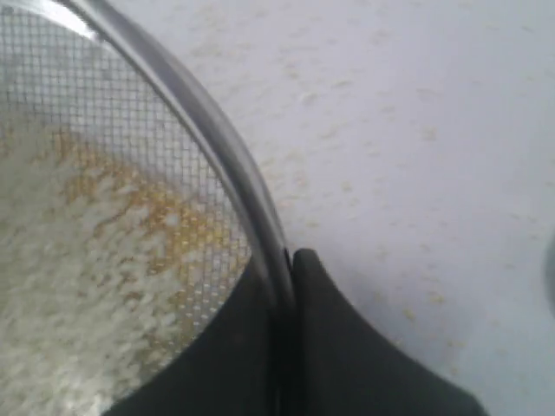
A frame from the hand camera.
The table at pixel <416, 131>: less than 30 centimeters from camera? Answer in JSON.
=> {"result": true}
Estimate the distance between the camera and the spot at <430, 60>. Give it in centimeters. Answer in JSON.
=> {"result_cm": 18.2}
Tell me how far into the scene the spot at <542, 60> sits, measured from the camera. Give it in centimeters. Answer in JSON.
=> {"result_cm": 17.9}
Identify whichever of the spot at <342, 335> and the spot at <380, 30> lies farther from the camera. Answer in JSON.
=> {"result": "spot at <380, 30>"}
